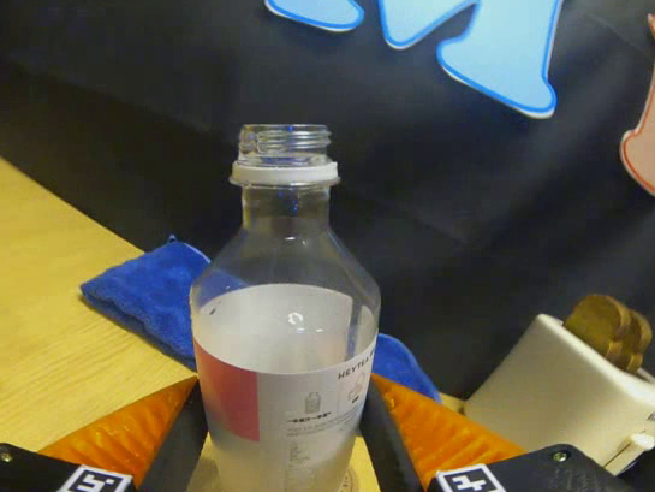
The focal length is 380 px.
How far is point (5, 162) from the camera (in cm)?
50.0
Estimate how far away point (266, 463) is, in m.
0.10
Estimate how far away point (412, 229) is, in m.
0.39
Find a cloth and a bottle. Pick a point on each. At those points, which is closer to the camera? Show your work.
Cloth: pixel (137, 291), depth ≈ 32.4 cm
Bottle: pixel (286, 295), depth ≈ 9.5 cm
Depths: 9.5 < 32.4
Closer to the camera: bottle
